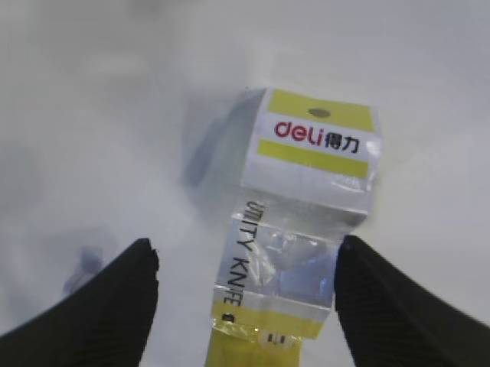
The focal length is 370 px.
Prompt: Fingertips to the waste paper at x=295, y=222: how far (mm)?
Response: approx 19 mm

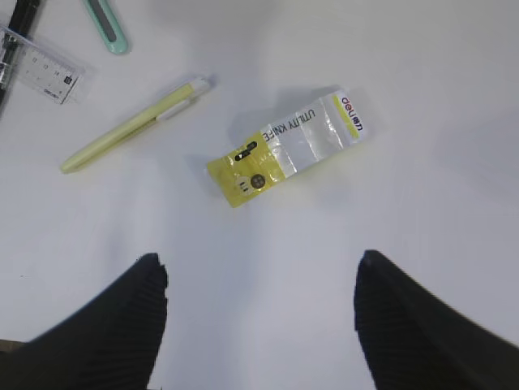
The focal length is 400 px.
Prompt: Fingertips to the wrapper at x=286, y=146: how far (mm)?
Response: approx 163 mm

